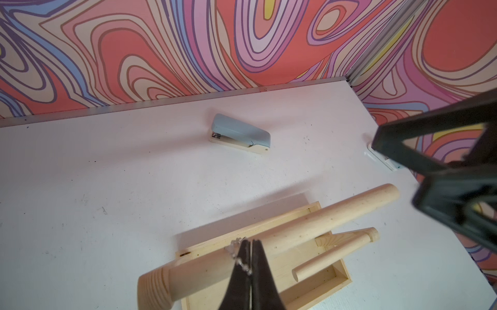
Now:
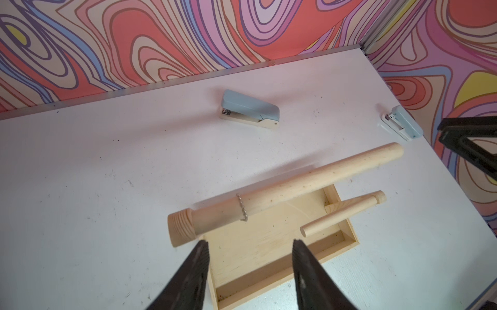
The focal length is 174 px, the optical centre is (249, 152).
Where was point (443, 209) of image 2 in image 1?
[429, 242]
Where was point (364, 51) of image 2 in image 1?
[350, 83]
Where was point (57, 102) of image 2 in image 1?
[30, 116]
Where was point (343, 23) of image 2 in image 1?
[331, 57]
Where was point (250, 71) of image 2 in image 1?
[242, 96]
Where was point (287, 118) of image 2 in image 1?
[277, 144]
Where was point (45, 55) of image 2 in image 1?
[21, 67]
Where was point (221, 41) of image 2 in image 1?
[215, 65]
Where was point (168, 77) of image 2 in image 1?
[157, 97]
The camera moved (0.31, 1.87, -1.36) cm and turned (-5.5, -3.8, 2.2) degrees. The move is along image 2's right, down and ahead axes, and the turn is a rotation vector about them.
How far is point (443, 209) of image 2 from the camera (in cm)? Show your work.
Match in image 1: (429, 242)
Lens distortion: small, but non-square pixels can throw off triangulation
Depth by eye ≈ 45.8 cm
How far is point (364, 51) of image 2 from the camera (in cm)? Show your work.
Match in image 1: (350, 83)
Lens distortion: small, but non-square pixels can throw off triangulation
Depth by eye ≈ 68.9 cm
